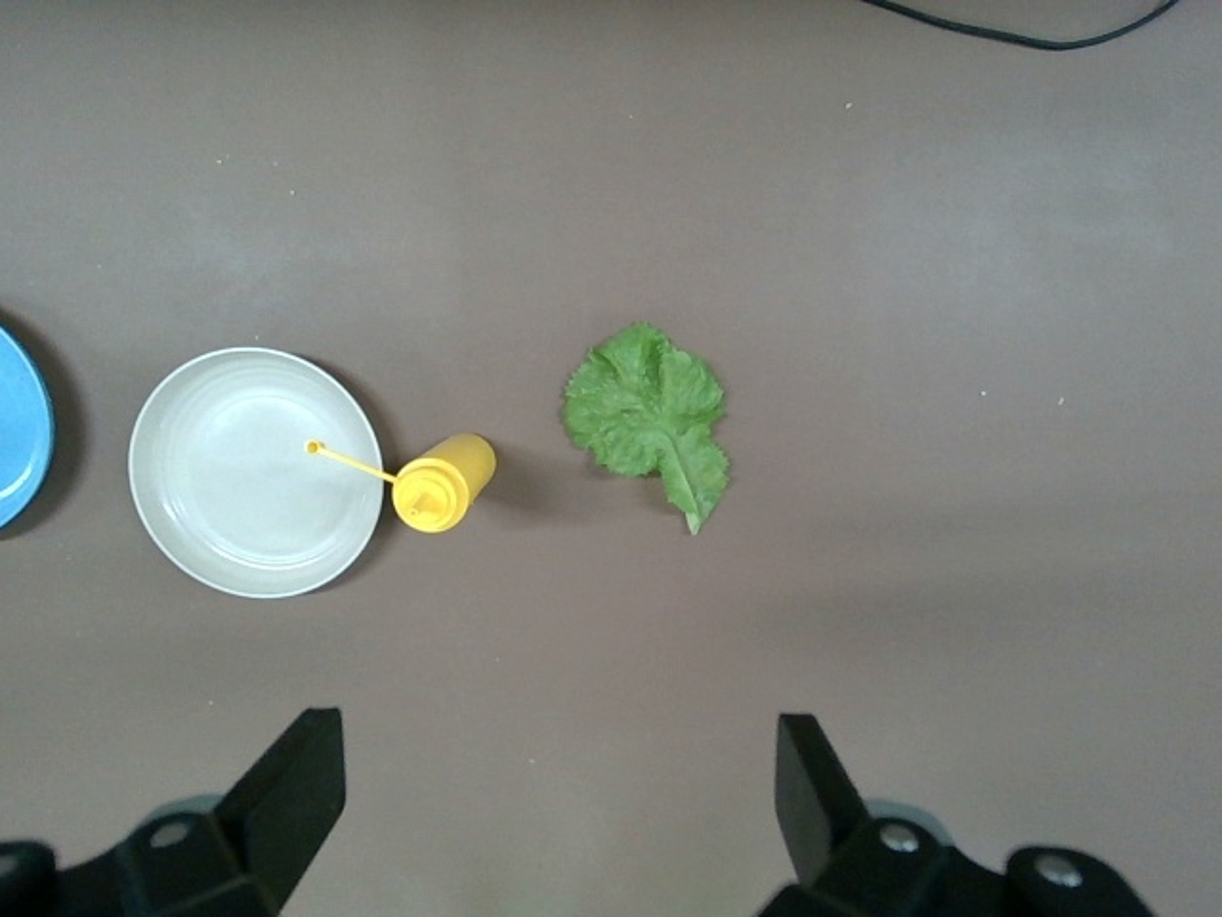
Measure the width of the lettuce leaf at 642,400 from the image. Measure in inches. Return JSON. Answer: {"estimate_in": 5.6}
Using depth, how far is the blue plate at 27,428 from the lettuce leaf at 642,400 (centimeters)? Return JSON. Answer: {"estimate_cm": 48.2}
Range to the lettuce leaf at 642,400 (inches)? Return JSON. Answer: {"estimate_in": 22.6}
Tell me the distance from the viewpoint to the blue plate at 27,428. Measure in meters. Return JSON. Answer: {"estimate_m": 0.573}
